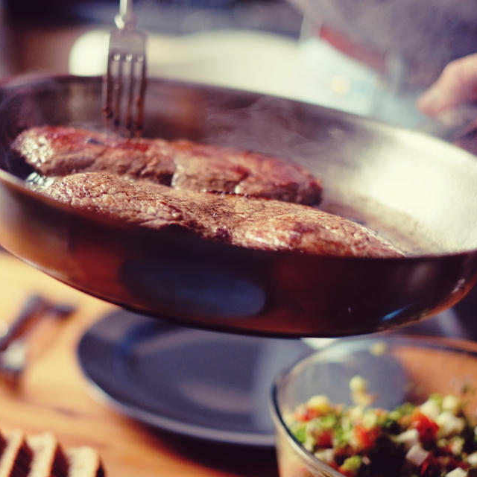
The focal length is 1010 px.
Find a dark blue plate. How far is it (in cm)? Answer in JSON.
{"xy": [187, 376], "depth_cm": 74.6}
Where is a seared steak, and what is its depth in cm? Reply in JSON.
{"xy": [218, 217], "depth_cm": 52.8}
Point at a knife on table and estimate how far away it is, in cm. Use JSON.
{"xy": [2, 343], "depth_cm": 75.4}
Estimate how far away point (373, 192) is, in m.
0.616
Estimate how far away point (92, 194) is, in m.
0.514
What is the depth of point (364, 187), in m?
0.621
